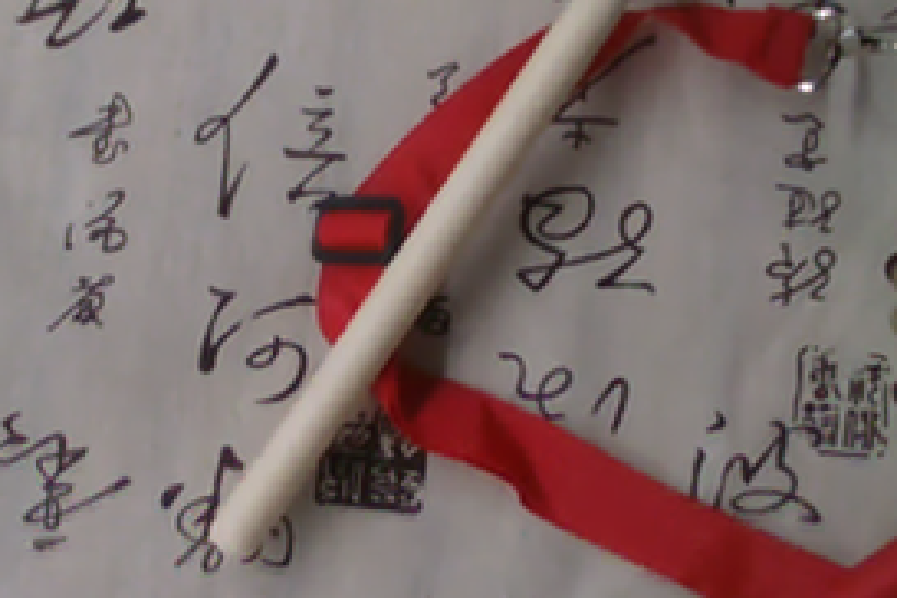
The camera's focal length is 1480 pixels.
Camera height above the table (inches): 16.6
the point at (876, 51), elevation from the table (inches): 0.7
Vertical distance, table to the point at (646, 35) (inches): 0.0
